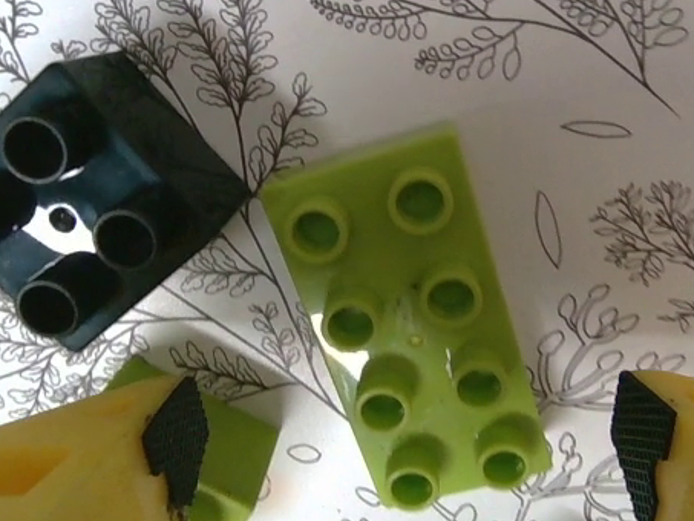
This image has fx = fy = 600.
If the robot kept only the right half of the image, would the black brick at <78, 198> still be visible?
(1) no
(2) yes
1
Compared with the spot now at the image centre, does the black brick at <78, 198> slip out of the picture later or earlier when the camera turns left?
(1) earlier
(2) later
2
